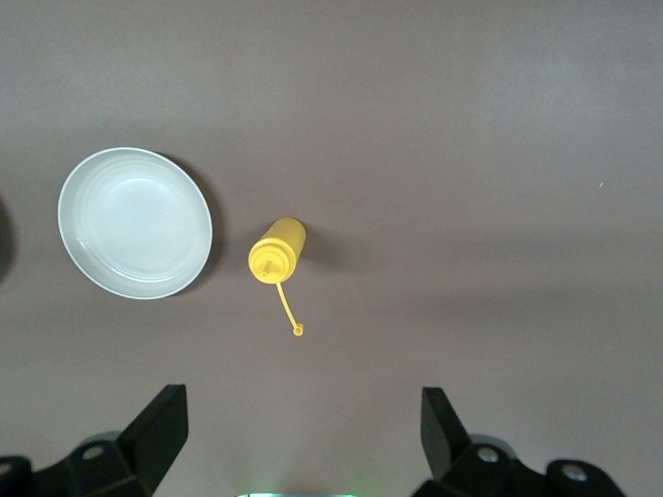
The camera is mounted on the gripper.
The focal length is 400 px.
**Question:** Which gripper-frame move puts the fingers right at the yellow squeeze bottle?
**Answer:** Left by 4.4 cm, then up by 3.1 cm, then forward by 23.2 cm

